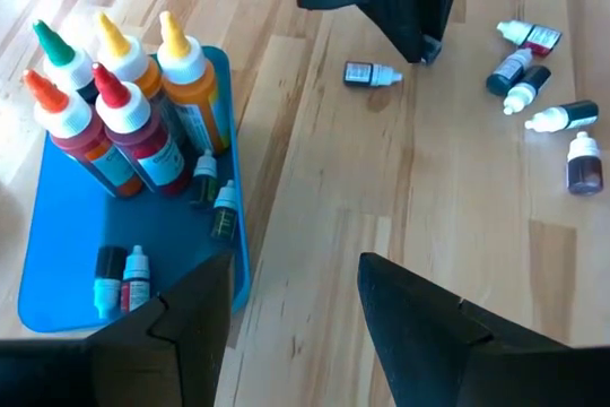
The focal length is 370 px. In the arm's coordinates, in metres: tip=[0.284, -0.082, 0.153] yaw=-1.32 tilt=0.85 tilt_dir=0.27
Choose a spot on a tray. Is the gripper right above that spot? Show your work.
Tray: at (64, 271)
Going straight down, the gripper lands at: (293, 343)
Offset right in the picture ≈ -0.144 m
Offset up in the picture ≈ 0.039 m
Picture right, in the arm's axes = (cos(yaw), sin(yaw)) = (cos(-1.32), sin(-1.32)) = (0.248, -0.969)
Picture up, in the arm's axes = (-sin(yaw), cos(yaw)) = (0.969, 0.248)
Move = offset right × picture right + offset up × picture up = -0.144 × (0.248, -0.969) + 0.039 × (0.969, 0.248) = (0.002, 0.149) m
New position = tip + move = (0.284, -0.082) + (0.002, 0.149) = (0.286, 0.067) m
Length of the move = √(0.002² + 0.149²) = 0.149 m
Lined up (within 0.02 m)? 0.149 ≥ 0.02, so no
